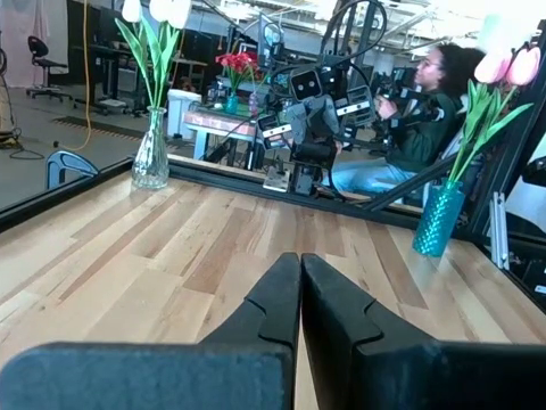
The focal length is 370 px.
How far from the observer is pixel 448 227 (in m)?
0.630

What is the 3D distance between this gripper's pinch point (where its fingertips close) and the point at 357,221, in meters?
0.649

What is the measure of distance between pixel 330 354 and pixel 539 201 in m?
3.109

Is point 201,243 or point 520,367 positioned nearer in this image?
point 520,367

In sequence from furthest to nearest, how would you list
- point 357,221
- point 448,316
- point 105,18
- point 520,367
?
point 105,18, point 357,221, point 448,316, point 520,367

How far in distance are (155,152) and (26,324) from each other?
41.4cm

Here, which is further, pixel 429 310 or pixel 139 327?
pixel 429 310

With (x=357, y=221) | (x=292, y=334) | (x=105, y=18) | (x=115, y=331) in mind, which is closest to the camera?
(x=292, y=334)

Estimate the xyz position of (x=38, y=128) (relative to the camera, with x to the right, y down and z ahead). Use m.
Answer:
(-2.711, -0.886, 4.191)

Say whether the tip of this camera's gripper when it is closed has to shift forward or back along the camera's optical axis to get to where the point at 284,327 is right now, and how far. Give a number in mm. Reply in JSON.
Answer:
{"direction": "back", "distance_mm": 47}

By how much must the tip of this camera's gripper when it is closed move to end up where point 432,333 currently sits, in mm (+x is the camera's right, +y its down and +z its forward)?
(177, 129, 317)

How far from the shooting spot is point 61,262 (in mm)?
410

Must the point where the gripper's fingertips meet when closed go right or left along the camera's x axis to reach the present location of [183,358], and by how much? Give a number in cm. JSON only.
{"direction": "left", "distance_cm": 1.7}

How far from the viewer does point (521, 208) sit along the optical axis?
2.752 meters

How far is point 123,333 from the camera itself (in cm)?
33.0

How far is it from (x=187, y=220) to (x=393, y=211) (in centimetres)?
44.4

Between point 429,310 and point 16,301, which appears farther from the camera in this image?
point 429,310

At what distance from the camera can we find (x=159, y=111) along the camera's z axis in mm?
661

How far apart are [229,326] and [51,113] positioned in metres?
5.624

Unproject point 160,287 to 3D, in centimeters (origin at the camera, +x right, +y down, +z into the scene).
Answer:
(-12.5, 9.2, 40.7)

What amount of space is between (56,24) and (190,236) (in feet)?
16.695

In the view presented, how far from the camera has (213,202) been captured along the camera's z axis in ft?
2.247

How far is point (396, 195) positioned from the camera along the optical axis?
745 millimetres

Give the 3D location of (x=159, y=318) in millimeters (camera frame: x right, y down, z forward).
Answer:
(-111, 111, 358)

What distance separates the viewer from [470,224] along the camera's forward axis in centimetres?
75.1

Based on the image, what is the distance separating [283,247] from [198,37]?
4.391 metres

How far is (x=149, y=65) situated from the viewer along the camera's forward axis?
63.5cm
